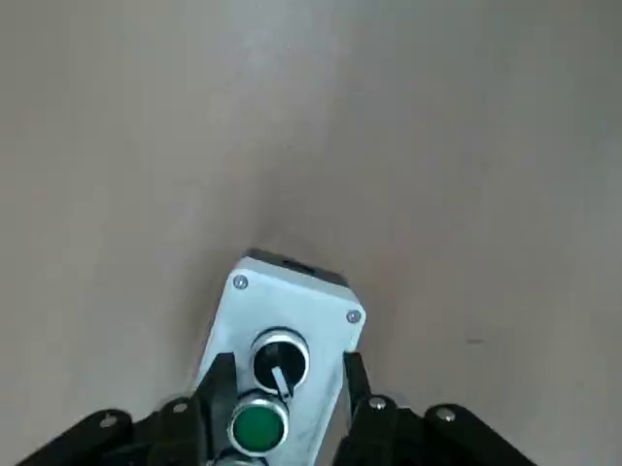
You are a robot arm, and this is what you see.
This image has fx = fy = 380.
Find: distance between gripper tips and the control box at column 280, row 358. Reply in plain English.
Approximately 1.8 cm.

